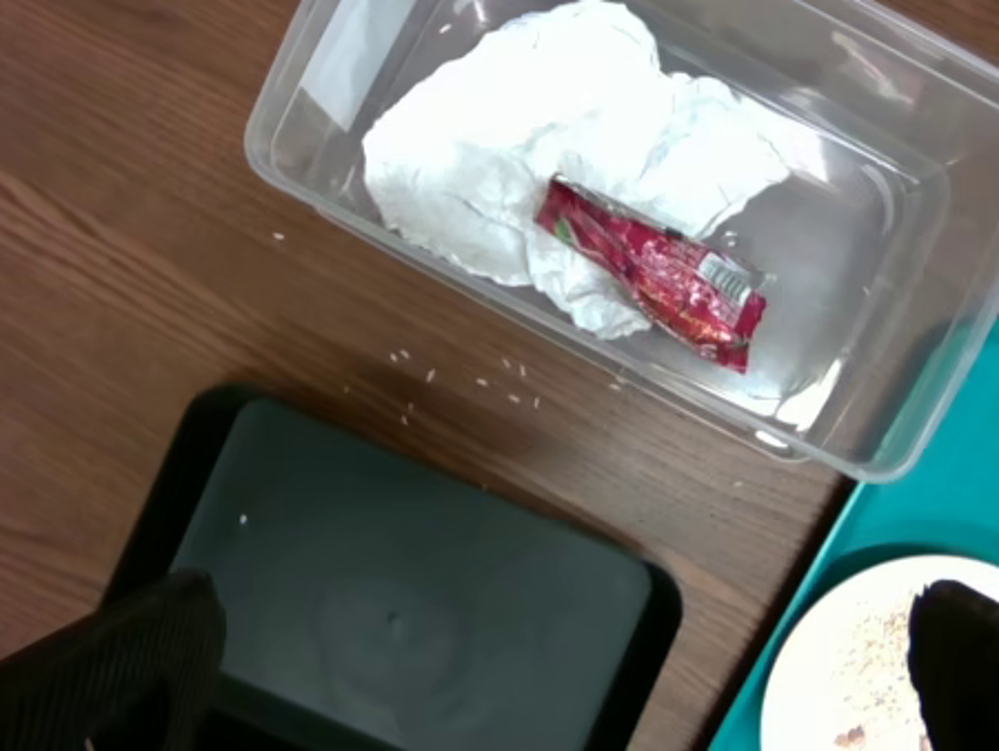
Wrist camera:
Prompt: the plate @ (838, 705) relative to the jaws, all three axes please
Report lengths in centimeters. Count left and up and forward as positive.
Response: [-14.5, -27.3, 19.8]

